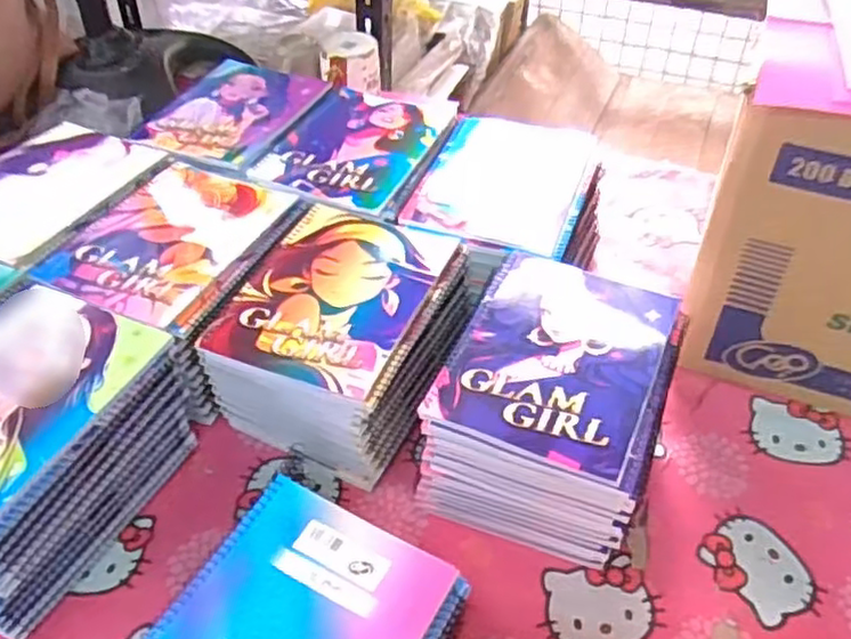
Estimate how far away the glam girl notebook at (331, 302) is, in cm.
64.8
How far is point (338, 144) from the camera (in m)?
0.807
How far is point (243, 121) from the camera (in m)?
0.863
